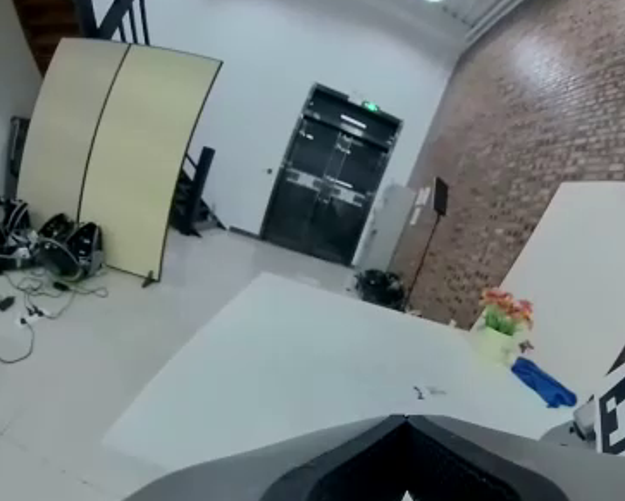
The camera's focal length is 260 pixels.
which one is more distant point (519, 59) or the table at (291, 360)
point (519, 59)
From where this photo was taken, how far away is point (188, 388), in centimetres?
27.6 centimetres
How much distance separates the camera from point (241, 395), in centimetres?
28.3 centimetres
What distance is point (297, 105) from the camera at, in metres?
4.898 metres
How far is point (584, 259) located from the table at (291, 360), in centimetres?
142.5 centimetres
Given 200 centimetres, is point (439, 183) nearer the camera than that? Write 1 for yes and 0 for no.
0
